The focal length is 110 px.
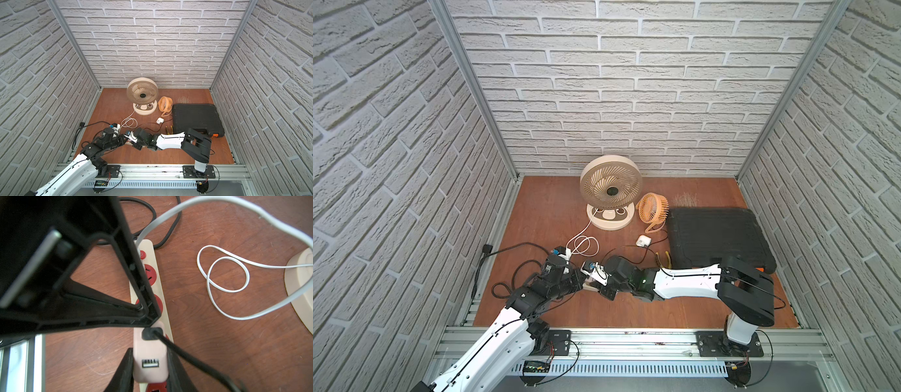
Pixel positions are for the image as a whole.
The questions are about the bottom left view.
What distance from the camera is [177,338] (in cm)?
15.4

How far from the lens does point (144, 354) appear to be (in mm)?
79

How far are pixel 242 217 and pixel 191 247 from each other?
0.512 ft

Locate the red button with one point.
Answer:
[142,254]

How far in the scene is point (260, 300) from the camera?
0.587 ft

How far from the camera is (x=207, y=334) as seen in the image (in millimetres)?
157

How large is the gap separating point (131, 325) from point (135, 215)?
9.33 inches

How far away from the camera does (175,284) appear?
18.3 cm

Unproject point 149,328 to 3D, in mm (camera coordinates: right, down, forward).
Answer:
(-1, 26, 86)

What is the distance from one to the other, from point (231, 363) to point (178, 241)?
0.201 m

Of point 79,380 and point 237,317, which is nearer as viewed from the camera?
point 79,380

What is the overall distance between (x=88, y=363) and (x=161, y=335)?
119mm

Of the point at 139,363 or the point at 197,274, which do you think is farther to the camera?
the point at 197,274

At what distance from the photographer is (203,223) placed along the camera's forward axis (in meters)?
0.236

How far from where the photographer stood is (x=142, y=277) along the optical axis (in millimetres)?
61

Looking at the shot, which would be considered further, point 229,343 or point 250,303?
point 250,303

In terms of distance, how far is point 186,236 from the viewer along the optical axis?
0.221 m

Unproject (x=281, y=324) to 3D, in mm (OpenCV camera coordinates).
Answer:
(198, 46, 167)
